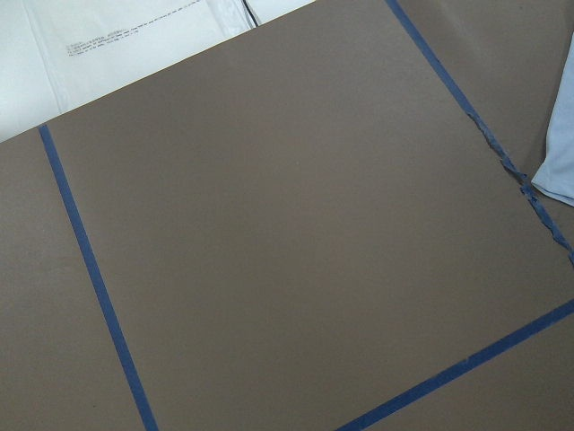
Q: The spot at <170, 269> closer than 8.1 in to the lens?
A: No.
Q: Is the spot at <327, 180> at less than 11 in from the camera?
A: No.
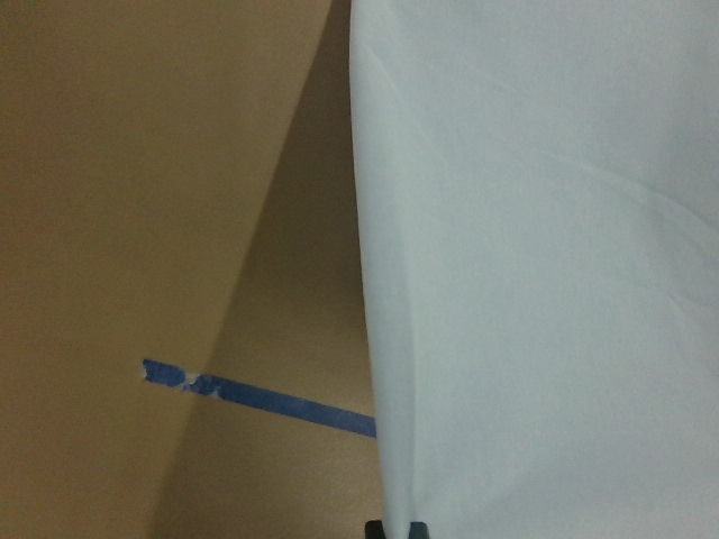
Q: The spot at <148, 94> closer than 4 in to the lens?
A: No.
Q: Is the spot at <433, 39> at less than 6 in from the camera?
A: No.
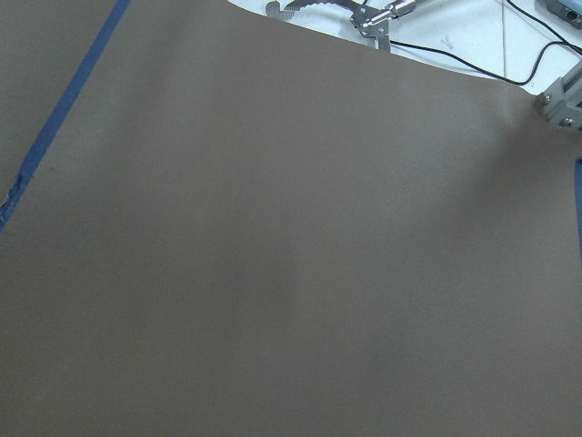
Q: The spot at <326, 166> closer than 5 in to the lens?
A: No.
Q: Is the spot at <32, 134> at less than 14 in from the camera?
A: Yes.
